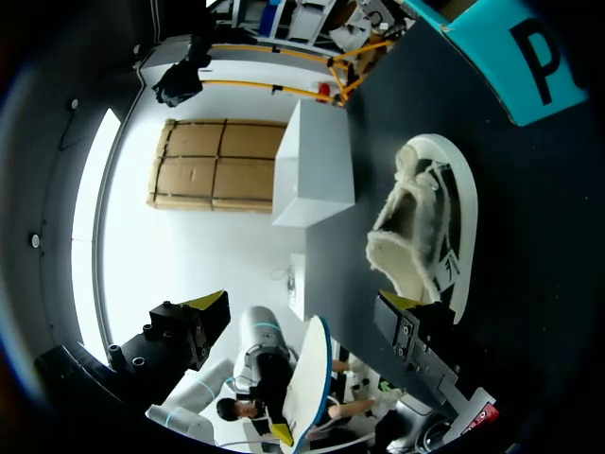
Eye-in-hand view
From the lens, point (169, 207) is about 139 centimetres away.
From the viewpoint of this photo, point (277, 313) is 157 centimetres away.
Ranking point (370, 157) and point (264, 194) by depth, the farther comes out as point (264, 194).
